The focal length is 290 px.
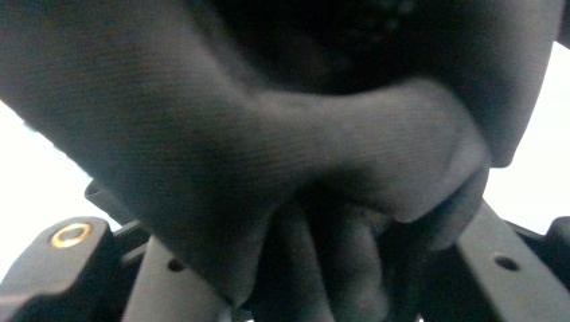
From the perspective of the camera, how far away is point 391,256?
2.63 inches

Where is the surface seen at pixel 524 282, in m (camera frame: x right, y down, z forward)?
(0.043, 0.022, 0.052)

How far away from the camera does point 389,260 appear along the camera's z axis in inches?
2.63

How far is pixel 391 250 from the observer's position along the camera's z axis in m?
0.067

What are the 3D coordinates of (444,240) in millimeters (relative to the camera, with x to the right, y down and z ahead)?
(32, 16, 59)

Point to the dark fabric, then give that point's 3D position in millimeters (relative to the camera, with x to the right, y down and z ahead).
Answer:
[282,134], at (0, -4, 45)

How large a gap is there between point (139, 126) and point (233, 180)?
16 millimetres

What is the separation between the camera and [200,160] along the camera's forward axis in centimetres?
4.4

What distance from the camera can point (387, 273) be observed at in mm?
67

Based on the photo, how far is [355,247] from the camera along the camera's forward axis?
0.061 meters

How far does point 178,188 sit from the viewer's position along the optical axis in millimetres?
45

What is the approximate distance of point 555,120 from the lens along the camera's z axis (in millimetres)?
386

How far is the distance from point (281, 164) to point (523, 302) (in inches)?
1.86

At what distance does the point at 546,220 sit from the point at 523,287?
1.190 feet
